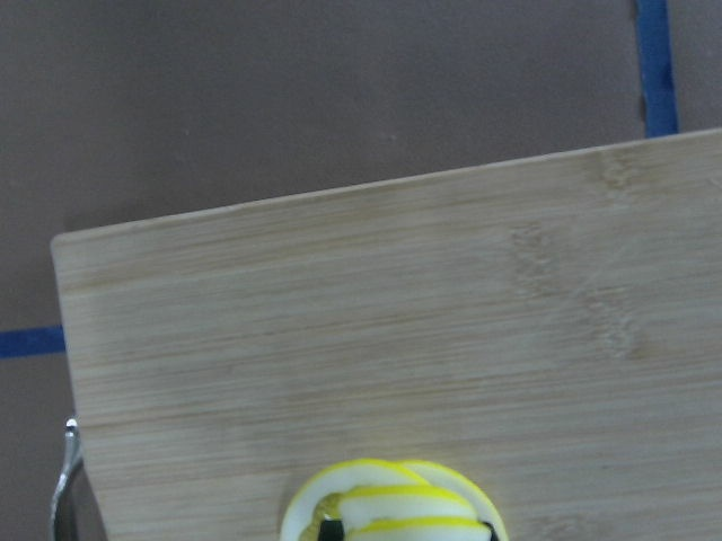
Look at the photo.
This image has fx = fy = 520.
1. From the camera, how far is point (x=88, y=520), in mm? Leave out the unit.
205
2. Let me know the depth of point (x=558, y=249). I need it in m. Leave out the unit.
0.172
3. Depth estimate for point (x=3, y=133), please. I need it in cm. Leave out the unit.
20.4
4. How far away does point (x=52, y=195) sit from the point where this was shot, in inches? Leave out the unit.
8.1
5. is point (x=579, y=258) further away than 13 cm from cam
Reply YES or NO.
YES.
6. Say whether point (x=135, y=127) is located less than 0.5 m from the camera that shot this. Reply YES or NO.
YES.
